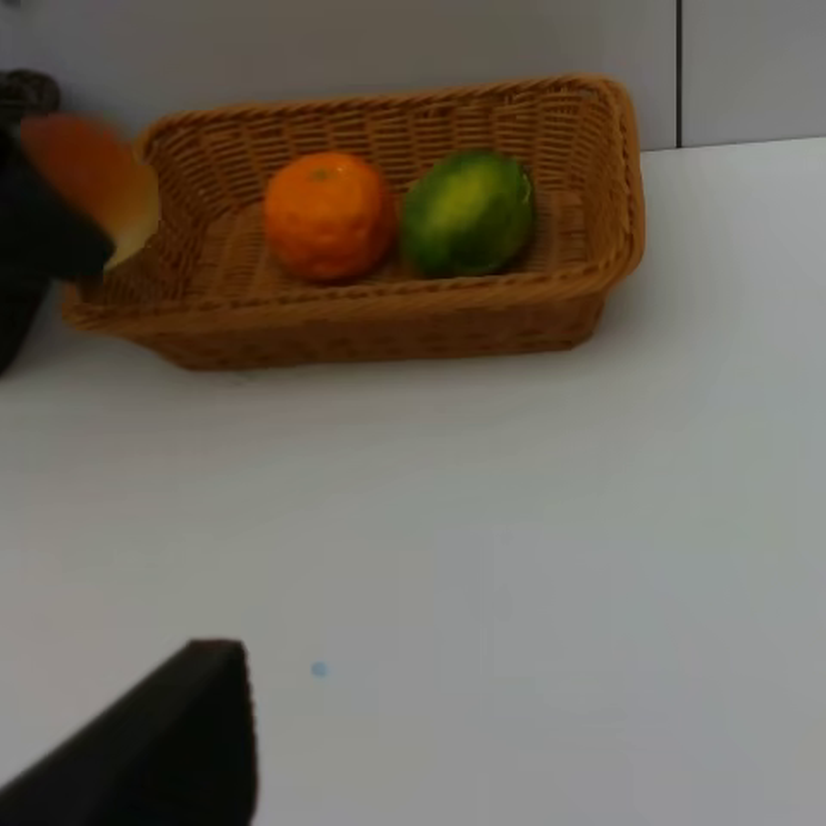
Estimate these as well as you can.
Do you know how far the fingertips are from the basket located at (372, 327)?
41.2 centimeters
